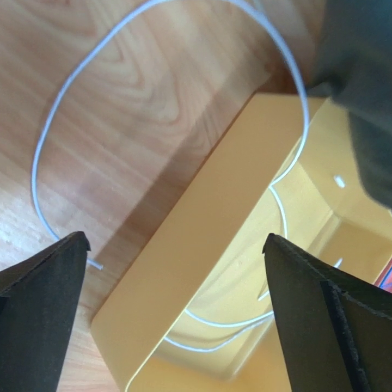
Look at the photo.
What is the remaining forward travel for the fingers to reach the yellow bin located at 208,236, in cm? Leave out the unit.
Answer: 3.0
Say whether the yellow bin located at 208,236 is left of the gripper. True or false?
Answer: False.
